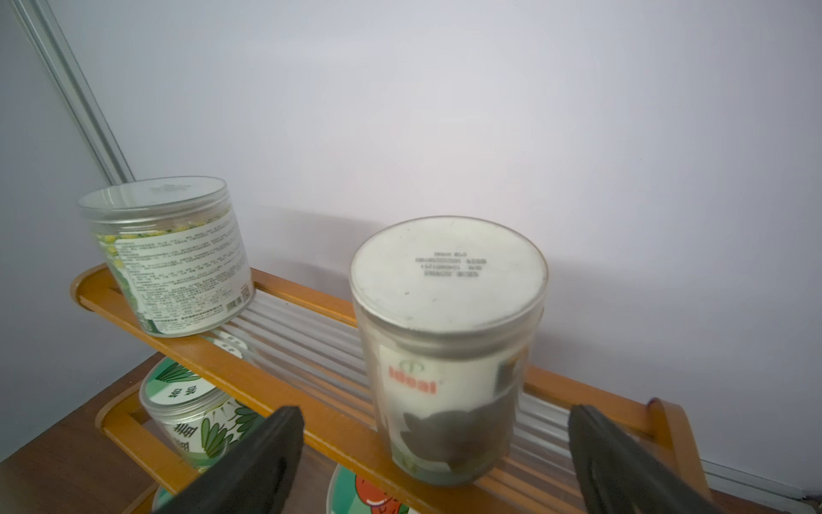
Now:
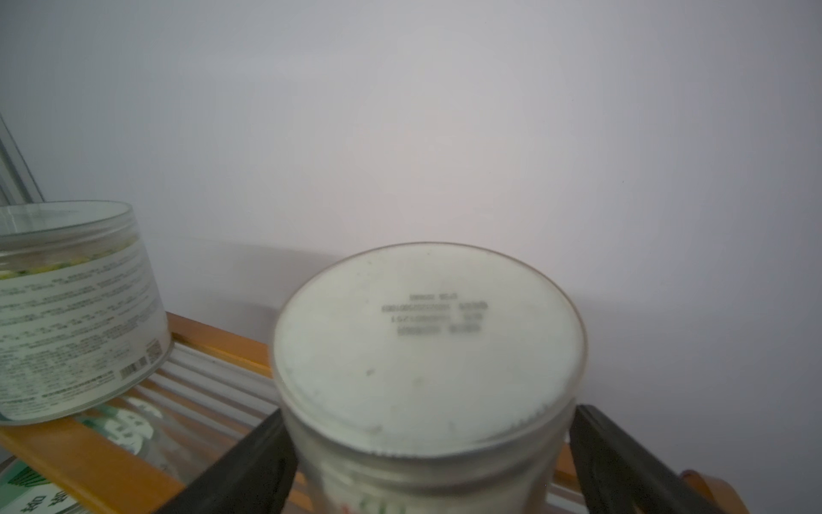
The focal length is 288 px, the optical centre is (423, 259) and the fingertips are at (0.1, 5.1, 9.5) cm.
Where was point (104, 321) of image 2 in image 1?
[216, 268]
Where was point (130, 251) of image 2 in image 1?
[228, 217]
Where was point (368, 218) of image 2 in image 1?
[402, 191]
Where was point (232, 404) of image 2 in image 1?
[304, 334]
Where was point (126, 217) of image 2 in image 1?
[224, 191]
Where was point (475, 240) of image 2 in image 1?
[488, 215]
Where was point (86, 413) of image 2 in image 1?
[205, 333]
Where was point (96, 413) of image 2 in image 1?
[210, 334]
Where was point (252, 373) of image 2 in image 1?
[315, 313]
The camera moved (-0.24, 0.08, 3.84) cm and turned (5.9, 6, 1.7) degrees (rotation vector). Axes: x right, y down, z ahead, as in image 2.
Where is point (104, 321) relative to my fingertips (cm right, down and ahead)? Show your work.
Match in image 1: (216, 268)
Lens distortion: small
Corrected for the turn = (216, 268) rotated by (-5.9, -6, -1.7) degrees = (165, 307)
Shift in x = 165 − 104 = 61 px
Pixels from centre = 165 − 423 = -258 px
Depth = (focal length × move right − pixels from centre × move ahead) ÷ shift = (288 × (-0.24) − (-258) × 3.84) ÷ 61 = (-69.12 − (-990.72)) ÷ 61 = 921.6 ÷ 61 = 15.1 cm
Right of the camera ≈ -16.8 cm
Down from the camera ≈ 3.0 cm
From the fingertips = (right, down, depth) − fingertips = (-16.8, 3.0, 15.1) − (0.1, 5.1, 9.5) = (-16.9, -2.1, 5.6) cm
Would closing now pinch that exact spot? no
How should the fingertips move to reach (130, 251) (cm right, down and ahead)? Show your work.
Match in image 1: (228, 217)
Lens distortion: small
Corrected for the turn = (228, 217) rotated by (-5.9, -6, -1.7) degrees = (182, 251)
Shift in x = 182 − 130 = 52 px
Pixels from centre = 182 − 423 = -241 px
Depth = (focal length × move right − pixels from centre × move ahead) ÷ shift = (288 × (-0.24) − (-241) × 3.84) ÷ 52 = (-69.12 − (-925.44)) ÷ 52 = 856.32 ÷ 52 = 16.5 cm
Right of the camera = (x − centre x) × depth ÷ focal length = (130 − 423) × 16.5 ÷ 288 = -16.8 cm
Down from the camera = (y − centre y) × depth ÷ focal length = (251 − 259) × 16.5 ÷ 288 = -0.5 cm
From the fingertips = (right, down, depth) − fingertips = (-16.8, -0.5, 16.5) − (0.1, 5.1, 9.5) = (-16.9, -5.6, 7.0) cm
Would closing now pinch that exact spot? no
